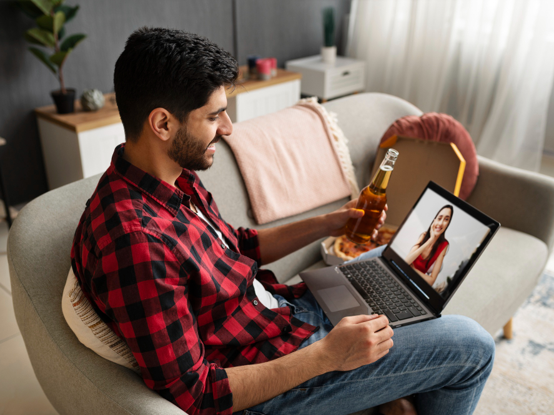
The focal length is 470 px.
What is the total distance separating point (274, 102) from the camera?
323cm

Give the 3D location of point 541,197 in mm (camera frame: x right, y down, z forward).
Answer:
(962, -36, 1713)

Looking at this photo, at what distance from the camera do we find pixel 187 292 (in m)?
0.88

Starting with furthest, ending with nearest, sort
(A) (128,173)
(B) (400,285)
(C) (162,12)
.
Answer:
(C) (162,12)
(B) (400,285)
(A) (128,173)

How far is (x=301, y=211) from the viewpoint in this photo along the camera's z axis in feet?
5.41

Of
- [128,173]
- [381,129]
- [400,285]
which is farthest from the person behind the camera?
[381,129]

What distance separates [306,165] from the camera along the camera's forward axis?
5.58 ft

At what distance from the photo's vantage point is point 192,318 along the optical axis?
859mm

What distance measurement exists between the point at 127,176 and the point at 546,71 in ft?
9.91

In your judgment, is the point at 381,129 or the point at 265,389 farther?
the point at 381,129

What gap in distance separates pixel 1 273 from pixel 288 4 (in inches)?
106

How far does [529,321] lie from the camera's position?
191 centimetres

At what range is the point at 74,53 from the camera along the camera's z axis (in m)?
2.61

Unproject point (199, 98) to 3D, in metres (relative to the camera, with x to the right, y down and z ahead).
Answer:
(-0.14, -0.20, 0.89)

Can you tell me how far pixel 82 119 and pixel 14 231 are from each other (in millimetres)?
1415

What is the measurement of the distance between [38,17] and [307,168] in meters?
1.55

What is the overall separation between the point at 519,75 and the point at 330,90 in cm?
127

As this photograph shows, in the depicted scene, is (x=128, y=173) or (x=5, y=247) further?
(x=5, y=247)

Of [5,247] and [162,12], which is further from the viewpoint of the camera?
[162,12]

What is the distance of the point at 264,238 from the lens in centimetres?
135

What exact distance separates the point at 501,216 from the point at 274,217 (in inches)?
35.8

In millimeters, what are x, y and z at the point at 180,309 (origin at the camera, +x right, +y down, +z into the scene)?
(-168, 178, 831)

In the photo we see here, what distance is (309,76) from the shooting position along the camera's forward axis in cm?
353
